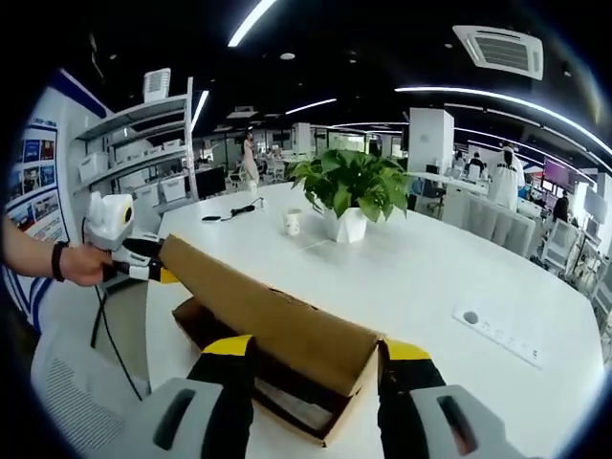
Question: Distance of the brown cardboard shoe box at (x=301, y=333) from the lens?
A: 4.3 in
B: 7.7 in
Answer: A

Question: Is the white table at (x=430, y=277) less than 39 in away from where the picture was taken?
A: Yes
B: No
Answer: A

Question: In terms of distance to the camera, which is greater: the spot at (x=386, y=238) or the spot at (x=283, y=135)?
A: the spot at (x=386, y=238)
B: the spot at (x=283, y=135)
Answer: B

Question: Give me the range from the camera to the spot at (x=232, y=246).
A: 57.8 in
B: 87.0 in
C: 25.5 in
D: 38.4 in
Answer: C

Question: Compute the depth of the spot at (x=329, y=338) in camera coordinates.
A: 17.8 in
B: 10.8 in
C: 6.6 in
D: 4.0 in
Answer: D

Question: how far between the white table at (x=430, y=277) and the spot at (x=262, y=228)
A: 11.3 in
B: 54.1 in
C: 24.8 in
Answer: C

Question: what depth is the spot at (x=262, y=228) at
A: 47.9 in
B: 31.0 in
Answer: B

